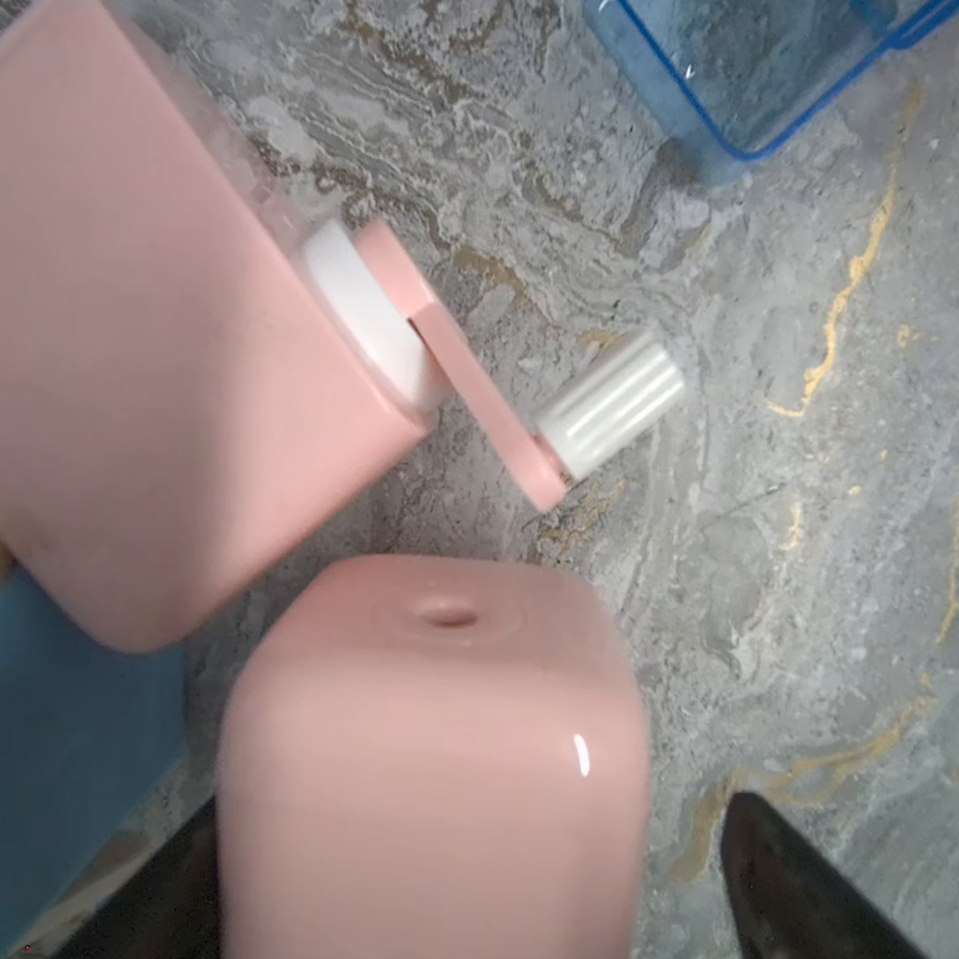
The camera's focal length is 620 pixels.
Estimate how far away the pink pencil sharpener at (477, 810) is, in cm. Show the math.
Actual size ~ 5.1 cm
Edge pixels: (218, 810), (649, 810)
Apparent size = 649 - 218 = 431 px
Depth = focal length * actual size / apparent size = 620 * 5.1 / 431 = 7.3 cm
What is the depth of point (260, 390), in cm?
8.9
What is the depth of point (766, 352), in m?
0.14
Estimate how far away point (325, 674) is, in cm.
7.3
